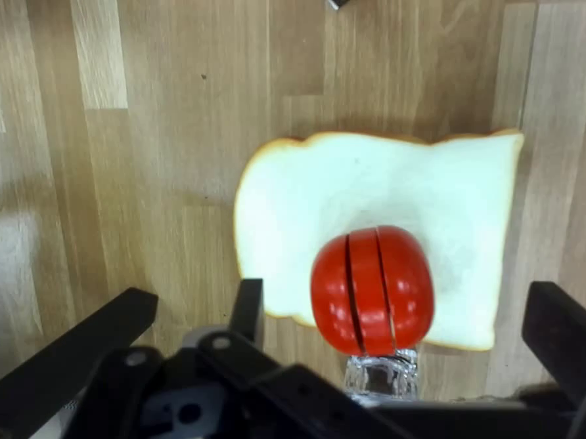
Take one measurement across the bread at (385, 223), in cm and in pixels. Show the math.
Real span ≈ 12.5 cm
Endpoints: (235, 202), (504, 241)
Apparent span = sqrt((504 - 235)^2 + (241 - 202)^2) = 272 px
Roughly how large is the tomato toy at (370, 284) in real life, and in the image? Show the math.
Real span ≈ 4.9 cm
Endpoints: (362, 229), (381, 355)
Apparent span = sqrt((381 - 362)^2 + (355 - 229)^2) = 127 px
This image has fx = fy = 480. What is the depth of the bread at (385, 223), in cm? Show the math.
Distance = focal length * real span / apparent span = 480 * 12.5 / 272 = 22.1 cm
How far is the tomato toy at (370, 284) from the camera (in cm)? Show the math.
Distance = focal length * real span / apparent span = 480 * 4.9 / 127 = 18.5 cm
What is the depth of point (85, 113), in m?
0.26
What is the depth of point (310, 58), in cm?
22.9
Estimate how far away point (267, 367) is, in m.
0.10
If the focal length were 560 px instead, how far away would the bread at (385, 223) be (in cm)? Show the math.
Distance = focal length * real span / apparent span = 560 * 12.5 / 272 = 25.7 cm
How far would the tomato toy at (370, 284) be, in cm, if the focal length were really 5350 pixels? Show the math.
Distance = focal length * real span / apparent span = 5350 * 4.9 / 127 = 206.4 cm
